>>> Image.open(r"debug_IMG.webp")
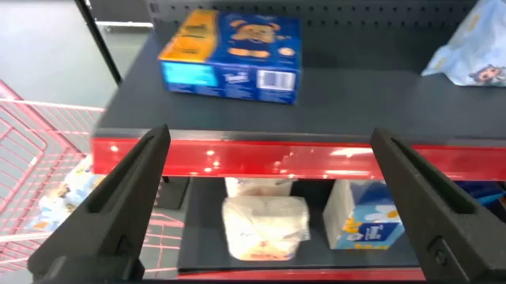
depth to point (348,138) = 0.284m.
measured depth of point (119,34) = 2.378m.
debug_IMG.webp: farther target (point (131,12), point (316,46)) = Point (131,12).
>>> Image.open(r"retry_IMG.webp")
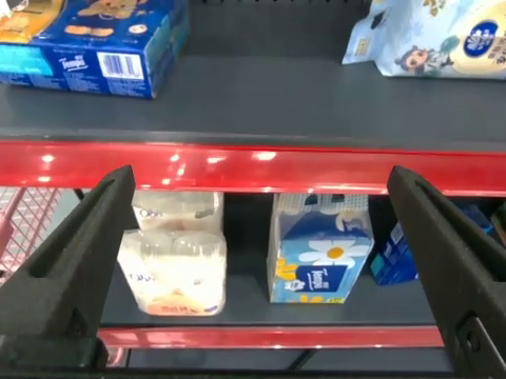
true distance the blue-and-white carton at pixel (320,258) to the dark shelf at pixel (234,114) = 0.294m.
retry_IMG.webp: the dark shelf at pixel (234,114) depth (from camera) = 0.319m.
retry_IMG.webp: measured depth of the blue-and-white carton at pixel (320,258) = 0.527m.
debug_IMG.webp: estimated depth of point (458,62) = 0.354m.
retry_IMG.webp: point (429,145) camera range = 0.308m.
